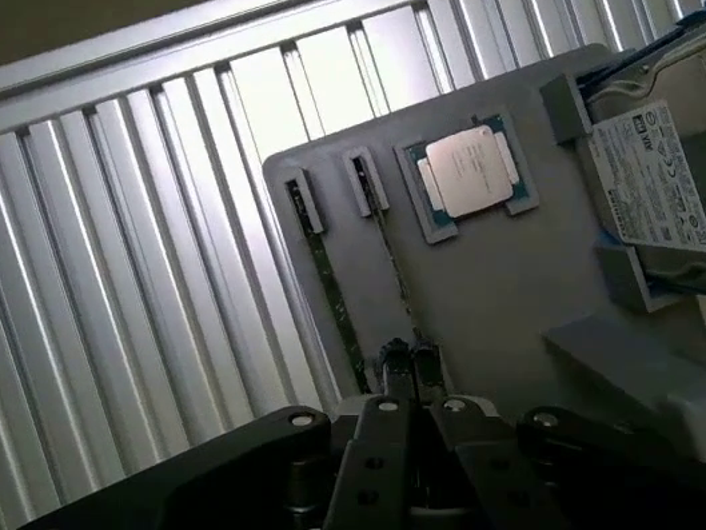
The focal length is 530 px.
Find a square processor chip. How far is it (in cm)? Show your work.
Location: (469, 170)
Edges: (426, 187), (504, 159)
Size in pixels = √((504 − 426)² + (187 − 159)²) = 83 px
True size ≈ 4.4 cm
Distance = focal length × true size / size in pixels = 530 × 4.4 / 83 = 28.1 cm
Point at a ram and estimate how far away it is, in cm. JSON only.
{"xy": [387, 244], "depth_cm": 28.8}
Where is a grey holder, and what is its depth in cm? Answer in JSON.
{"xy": [502, 291], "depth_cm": 29.2}
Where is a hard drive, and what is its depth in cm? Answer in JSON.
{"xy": [689, 170], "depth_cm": 19.5}
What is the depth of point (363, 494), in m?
0.08
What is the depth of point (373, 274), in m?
0.29
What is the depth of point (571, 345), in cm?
26.0
